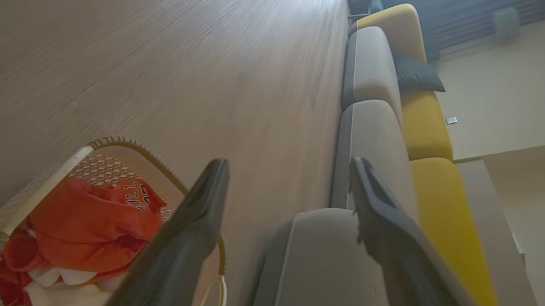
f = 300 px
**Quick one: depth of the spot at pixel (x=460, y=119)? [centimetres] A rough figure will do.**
~260 centimetres.

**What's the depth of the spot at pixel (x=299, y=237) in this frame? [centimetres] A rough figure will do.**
~79 centimetres.

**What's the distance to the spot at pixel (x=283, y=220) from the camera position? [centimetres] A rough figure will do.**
~104 centimetres.

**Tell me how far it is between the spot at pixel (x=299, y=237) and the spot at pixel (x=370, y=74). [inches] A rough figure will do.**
~63 inches.

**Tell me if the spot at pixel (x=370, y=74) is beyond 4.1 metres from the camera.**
No.

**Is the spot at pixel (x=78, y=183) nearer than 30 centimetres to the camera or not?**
No.

